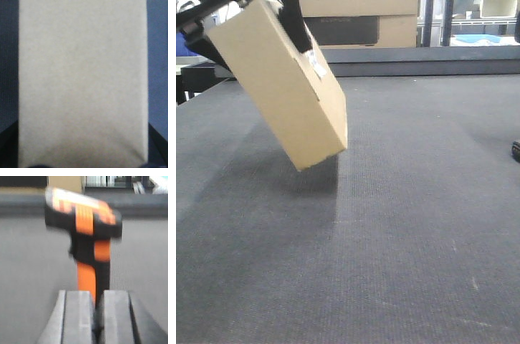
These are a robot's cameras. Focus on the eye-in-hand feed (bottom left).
what is distance of the spot at <33, 273> to the camera
=> Approximately 22.9 in
what is distance of the scanner gun at pixel <84, 228> to the camera
=> Approximately 13.4 in
what is distance of the spot at <48, 257> to the camera
=> Approximately 25.6 in
what is distance of the spot at <62, 253> to the camera
=> Approximately 26.7 in
